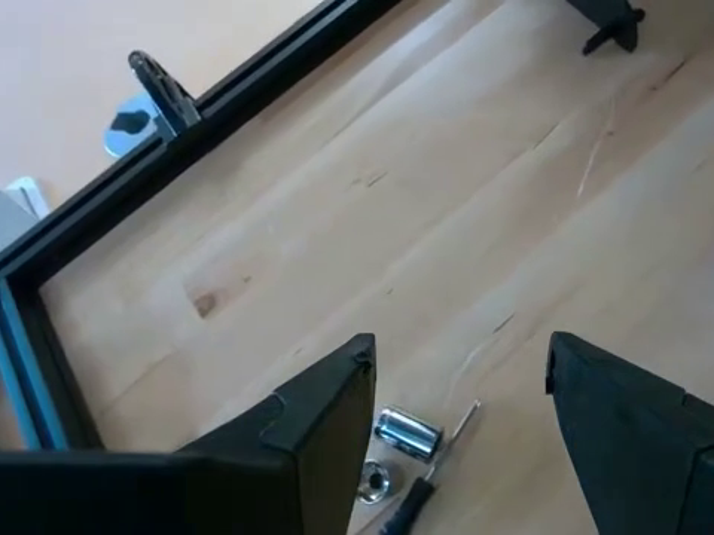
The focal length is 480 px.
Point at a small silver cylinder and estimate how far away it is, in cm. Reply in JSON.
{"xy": [400, 430], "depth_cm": 20.7}
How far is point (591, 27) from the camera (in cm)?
27.3
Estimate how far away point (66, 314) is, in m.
0.28
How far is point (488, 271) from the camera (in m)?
0.23
